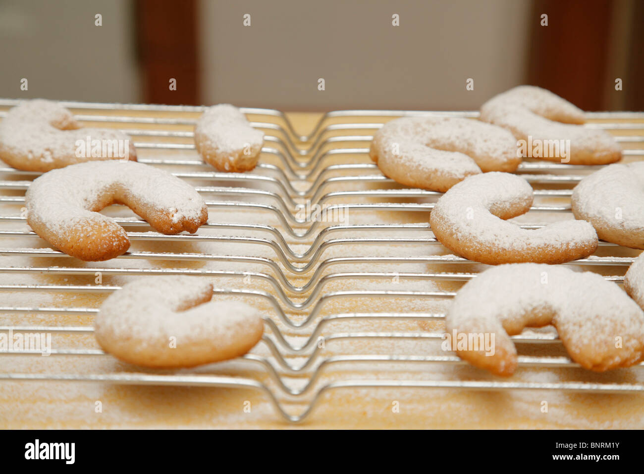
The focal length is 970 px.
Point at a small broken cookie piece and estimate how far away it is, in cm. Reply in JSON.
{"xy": [228, 139], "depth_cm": 37.8}
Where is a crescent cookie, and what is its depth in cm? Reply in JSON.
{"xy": [100, 190], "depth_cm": 34.1}
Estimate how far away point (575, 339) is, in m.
0.282
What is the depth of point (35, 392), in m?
0.281
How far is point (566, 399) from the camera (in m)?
0.285
